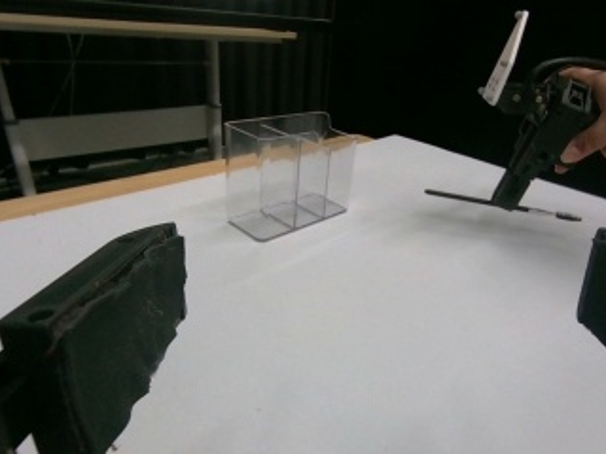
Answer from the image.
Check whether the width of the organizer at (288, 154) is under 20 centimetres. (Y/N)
Y

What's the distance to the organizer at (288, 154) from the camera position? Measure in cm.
37.4 centimetres

